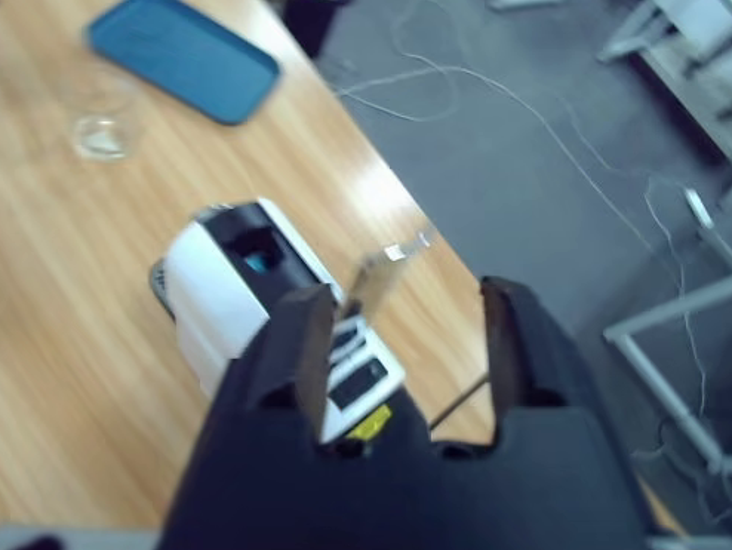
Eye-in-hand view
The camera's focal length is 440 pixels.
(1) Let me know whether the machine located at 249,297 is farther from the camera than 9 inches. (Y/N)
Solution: Y
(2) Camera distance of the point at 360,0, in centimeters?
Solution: 225.0 centimeters
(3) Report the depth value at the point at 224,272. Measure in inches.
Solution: 13.4 inches
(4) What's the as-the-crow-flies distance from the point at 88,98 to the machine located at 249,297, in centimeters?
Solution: 43.5 centimeters
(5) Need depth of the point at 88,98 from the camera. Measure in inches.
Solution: 23.3 inches
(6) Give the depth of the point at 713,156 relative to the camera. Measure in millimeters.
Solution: 2988 millimeters
